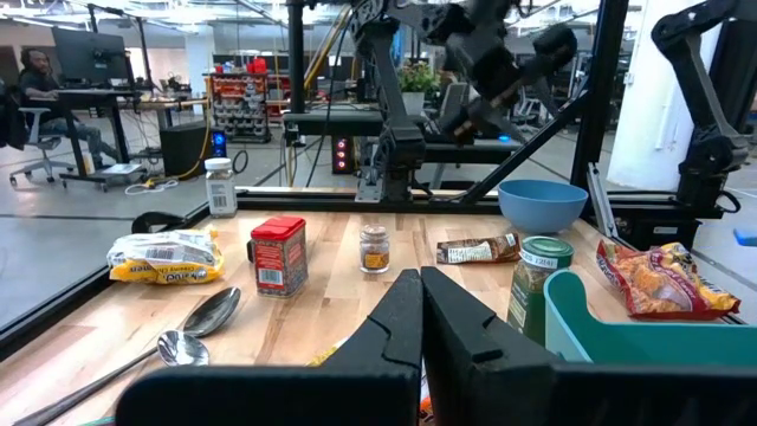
Operator: To set a cup down right next to the blue bowl seen at x=539, y=202, which side of the image should it go on, right or left?
[A] right
[B] left
Robot: A
Operator: Tracing a straight line with your finger from the brown sachet seen at x=479, y=250 toward the ramen packet seen at x=163, y=258, do you move left or right?
[A] left
[B] right
Robot: A
